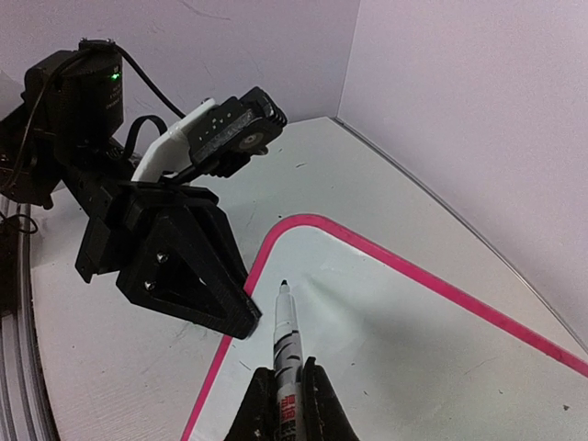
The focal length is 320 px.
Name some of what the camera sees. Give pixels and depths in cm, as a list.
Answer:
- slim white marker [285, 335]: 10.5 cm
- glossy whiteboard [413, 349]: 13.4 cm

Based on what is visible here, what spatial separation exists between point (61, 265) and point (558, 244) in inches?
32.01

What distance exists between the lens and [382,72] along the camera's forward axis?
640 mm

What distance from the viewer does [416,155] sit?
645 millimetres

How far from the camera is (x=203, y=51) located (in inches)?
20.48

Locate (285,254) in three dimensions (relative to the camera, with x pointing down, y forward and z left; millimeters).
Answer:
(17, 159, 1)

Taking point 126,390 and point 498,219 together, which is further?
point 498,219

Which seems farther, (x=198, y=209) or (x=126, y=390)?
(x=126, y=390)

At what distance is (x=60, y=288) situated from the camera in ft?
1.191

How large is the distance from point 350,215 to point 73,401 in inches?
19.25

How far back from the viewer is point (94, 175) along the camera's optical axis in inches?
7.32

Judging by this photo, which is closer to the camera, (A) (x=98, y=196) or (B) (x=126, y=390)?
(A) (x=98, y=196)

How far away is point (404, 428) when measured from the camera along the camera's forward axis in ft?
0.443

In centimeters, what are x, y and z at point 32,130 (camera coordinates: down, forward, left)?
(-6.4, 16.8, 18.0)

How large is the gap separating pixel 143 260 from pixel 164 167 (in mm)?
55

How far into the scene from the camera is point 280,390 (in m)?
0.082

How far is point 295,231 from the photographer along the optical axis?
156mm

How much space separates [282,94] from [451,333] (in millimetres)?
663
